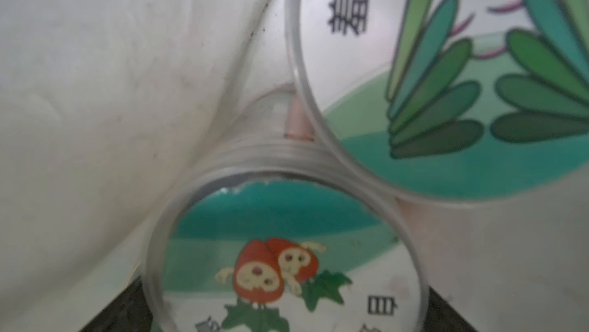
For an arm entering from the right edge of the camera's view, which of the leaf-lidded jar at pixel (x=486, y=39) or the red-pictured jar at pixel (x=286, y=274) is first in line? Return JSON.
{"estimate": "the leaf-lidded jar"}

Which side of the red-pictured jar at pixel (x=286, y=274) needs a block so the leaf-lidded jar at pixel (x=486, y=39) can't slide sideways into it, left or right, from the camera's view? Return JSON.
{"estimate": "right"}

